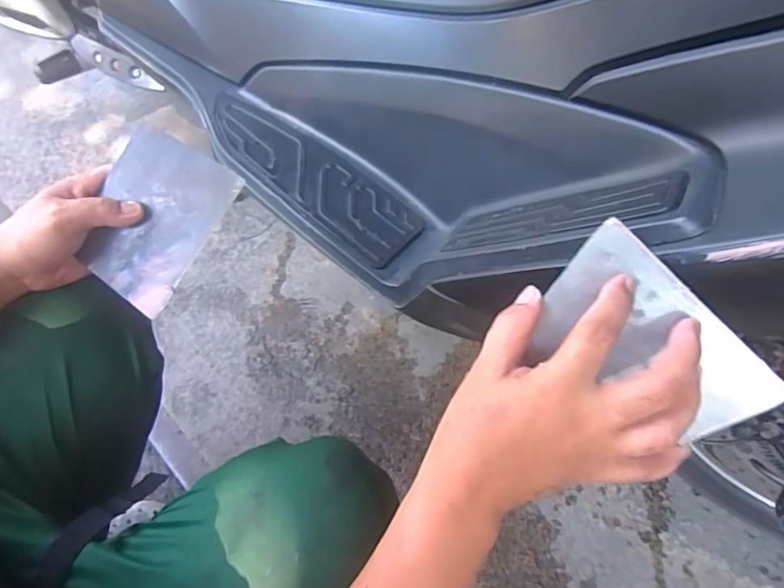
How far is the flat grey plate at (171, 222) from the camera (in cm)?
43.0
